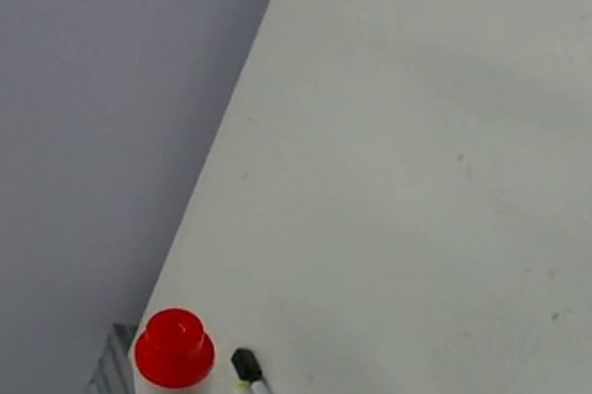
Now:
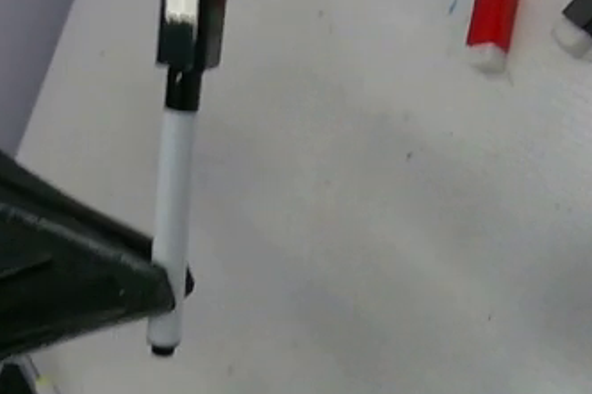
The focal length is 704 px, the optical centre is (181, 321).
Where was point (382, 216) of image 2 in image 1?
[530, 369]
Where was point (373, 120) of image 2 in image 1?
[523, 263]
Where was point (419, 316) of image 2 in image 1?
out of view
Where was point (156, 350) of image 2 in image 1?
moved
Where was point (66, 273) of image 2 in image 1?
moved
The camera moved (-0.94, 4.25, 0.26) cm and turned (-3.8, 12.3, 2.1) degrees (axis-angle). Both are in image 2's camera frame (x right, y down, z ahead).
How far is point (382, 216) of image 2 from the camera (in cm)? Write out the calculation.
Same point in image 1: (530, 369)
Lens distortion: small
Corrected for the turn = (530, 369) rotated by (3.8, -12.3, -2.1) degrees = (358, 311)
Parallax in y = 311 - 216 = 95 px
Pixels from centre = 311 - 321 = -10 px
Depth = (focal length * move down - pixels from centre * move ahead) / parallax = (704 * 4.25 - (-10) * 0.26) / 95 = (2992 - (-2.6)) / 95 = 2994.6 / 95 = 31.5 cm
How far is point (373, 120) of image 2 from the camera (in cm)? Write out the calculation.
Same point in image 1: (523, 263)
Lens distortion: small
Corrected for the turn = (523, 263) rotated by (3.8, -12.3, -2.1) degrees = (350, 213)
Parallax in y = 213 - 120 = 93 px
Pixels from centre = 213 - 321 = -108 px
Depth = (focal length * move down - pixels from centre * move ahead) / parallax = (704 * 4.25 - (-108) * 0.26) / 93 = (2992 - (-28.08)) / 93 = 3020.08 / 93 = 32.5 cm
